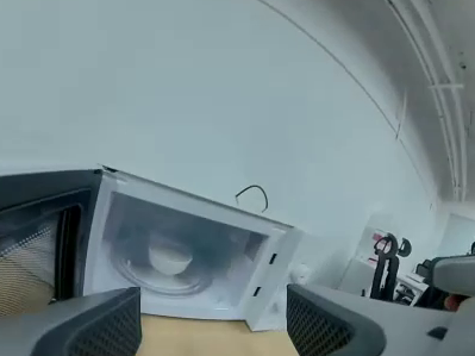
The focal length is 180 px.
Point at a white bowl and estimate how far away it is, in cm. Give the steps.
Position in the image: (168, 257)
Endpoints: (149, 252), (188, 263)
Size in the image = √((188 - 149)² + (263 - 252)²) = 41 px
Real size ≈ 8.0 cm
Distance = focal length × real size / size in the image = 180 × 8.0 / 41 = 35.1 cm
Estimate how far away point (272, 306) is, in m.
0.312
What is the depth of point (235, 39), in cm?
71.2
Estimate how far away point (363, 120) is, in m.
1.048
